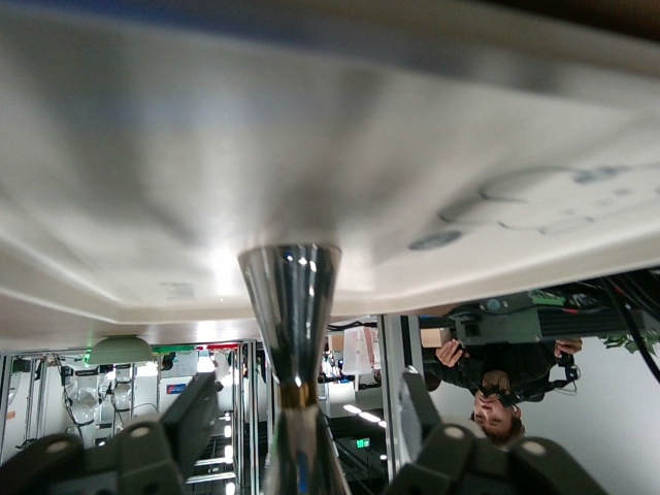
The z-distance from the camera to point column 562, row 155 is 8.2 cm.
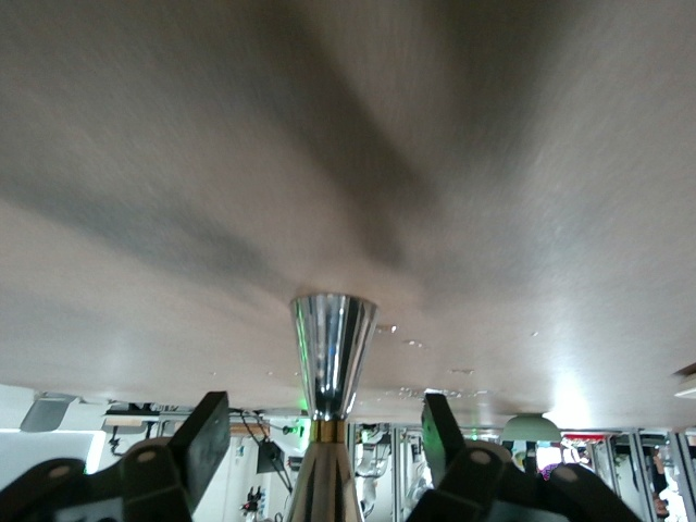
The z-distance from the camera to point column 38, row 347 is 31.3 cm.
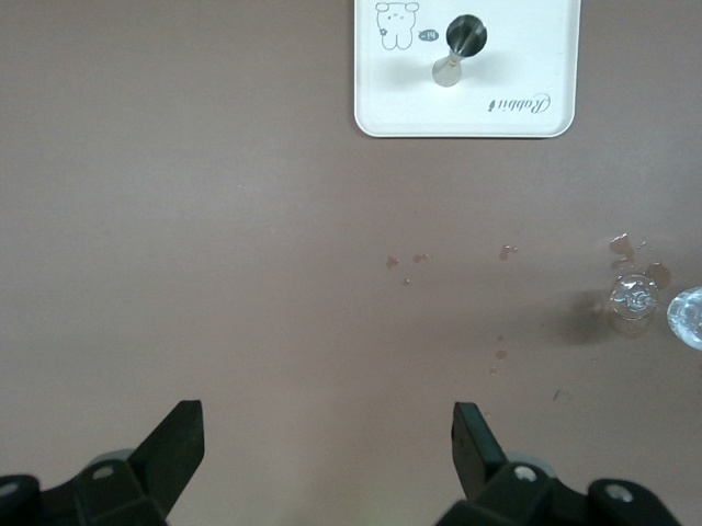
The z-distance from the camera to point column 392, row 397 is 65.0 cm.
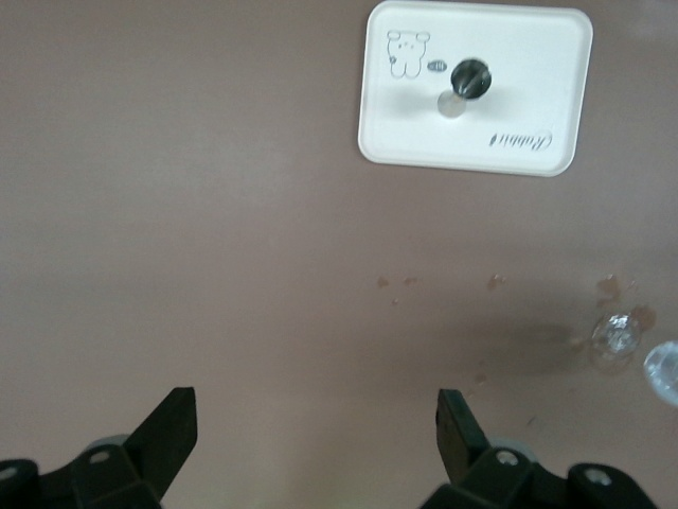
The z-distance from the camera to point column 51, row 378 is 68.0 cm.
